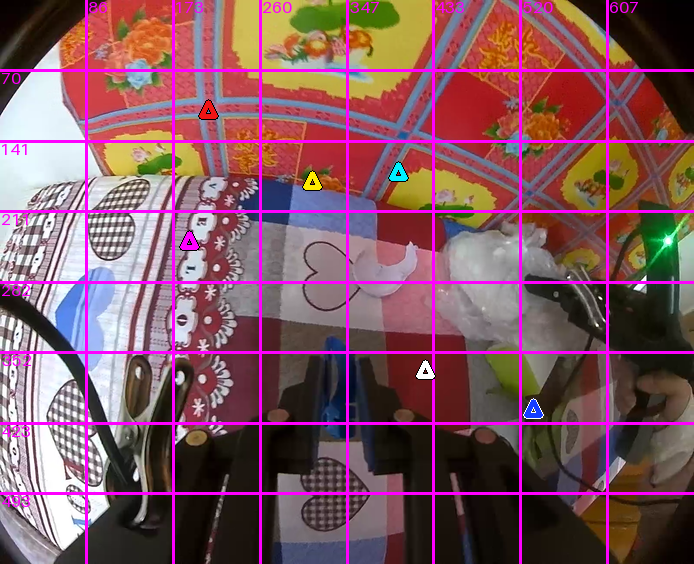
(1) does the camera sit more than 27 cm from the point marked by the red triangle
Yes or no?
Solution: No
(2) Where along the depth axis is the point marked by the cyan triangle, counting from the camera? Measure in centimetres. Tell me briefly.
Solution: Approximately 20.8 cm.
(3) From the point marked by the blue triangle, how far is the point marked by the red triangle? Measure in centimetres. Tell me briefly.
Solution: I'd say 35.4 cm.
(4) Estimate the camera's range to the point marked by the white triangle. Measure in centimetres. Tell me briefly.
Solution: Approximately 18.7 cm.
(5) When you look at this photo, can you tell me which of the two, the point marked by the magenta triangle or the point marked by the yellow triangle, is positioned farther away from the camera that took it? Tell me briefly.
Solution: the point marked by the yellow triangle
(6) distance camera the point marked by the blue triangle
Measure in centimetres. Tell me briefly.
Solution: Maybe 16.7 cm.
